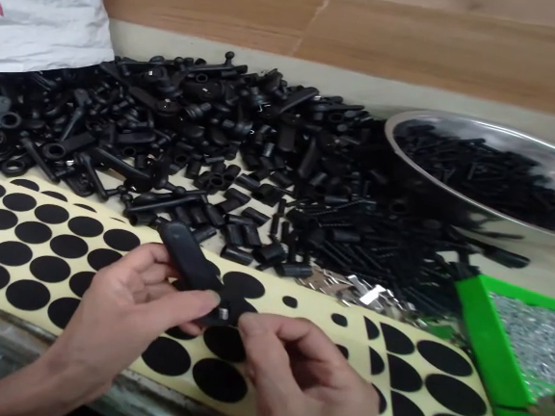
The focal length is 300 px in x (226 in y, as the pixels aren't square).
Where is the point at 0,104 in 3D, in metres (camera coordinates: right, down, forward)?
(-0.334, -0.170, 0.265)

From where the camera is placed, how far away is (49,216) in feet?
0.858

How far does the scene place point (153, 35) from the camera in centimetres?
46.8

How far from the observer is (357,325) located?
1.155ft

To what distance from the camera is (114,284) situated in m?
0.190

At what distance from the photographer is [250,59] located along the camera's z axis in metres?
0.516

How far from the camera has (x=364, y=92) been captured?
1.893ft

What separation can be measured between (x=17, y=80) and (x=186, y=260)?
17.32 inches

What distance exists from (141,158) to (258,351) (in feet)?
0.960

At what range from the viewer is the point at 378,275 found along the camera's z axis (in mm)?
405

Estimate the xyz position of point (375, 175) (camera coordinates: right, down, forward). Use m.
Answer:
(0.119, -0.064, 0.511)

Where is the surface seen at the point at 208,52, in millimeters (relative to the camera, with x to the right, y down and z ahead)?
(-101, -367, 500)

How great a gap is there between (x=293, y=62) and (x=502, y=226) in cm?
39.1

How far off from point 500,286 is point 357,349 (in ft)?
0.585

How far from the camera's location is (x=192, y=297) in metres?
0.209

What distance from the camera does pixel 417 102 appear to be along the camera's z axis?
23.45 inches

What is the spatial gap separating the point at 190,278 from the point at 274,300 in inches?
4.68

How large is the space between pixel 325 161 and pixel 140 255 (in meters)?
0.338
